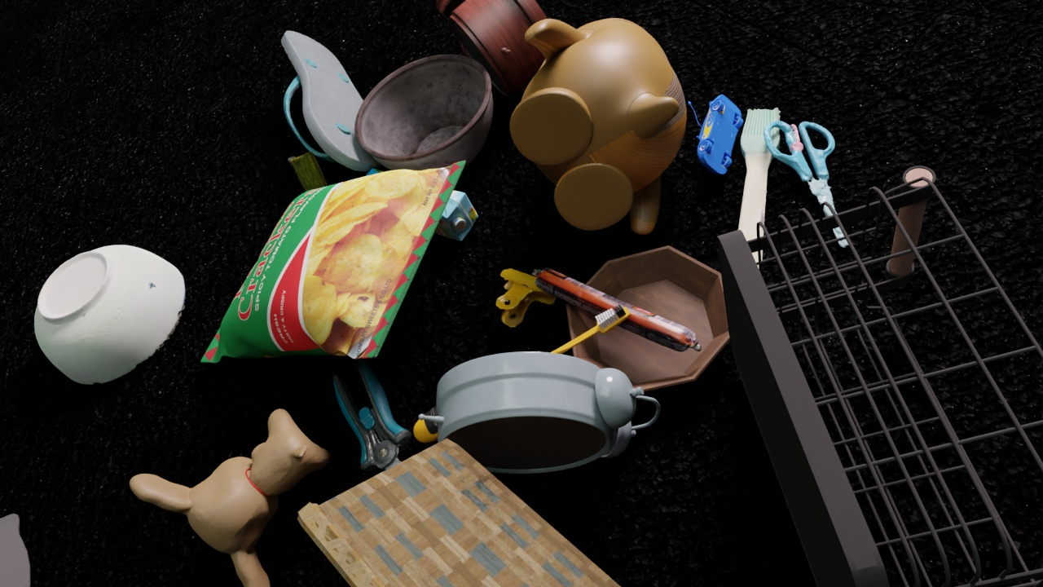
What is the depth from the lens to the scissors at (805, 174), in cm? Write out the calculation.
Edges: (763, 129), (848, 242)
True size parallel to the image plane ≈ 11.7 cm
Size in pixels = √((848 - 763)² + (242 - 129)²) = 141 px
Focal length ≈ 750 px
Depth = focal length · true size / size in pixels = 750 · 11.7 / 141 = 62.2 cm
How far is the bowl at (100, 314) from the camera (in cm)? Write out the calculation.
Edges: (34, 314), (180, 314)
True size parallel to the image plane ≈ 15.0 cm
Size in pixels = 180 - 34 = 146 px
Depth = focal length · true size / size in pixels = 750 · 15.0 / 146 = 77.1 cm
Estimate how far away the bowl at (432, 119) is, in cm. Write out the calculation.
Edges: (357, 112), (493, 112)
True size parallel to the image plane ≈ 13.9 cm
Size in pixels = 493 - 357 = 136 px
Depth = focal length · true size / size in pixels = 750 · 13.9 / 136 = 76.7 cm
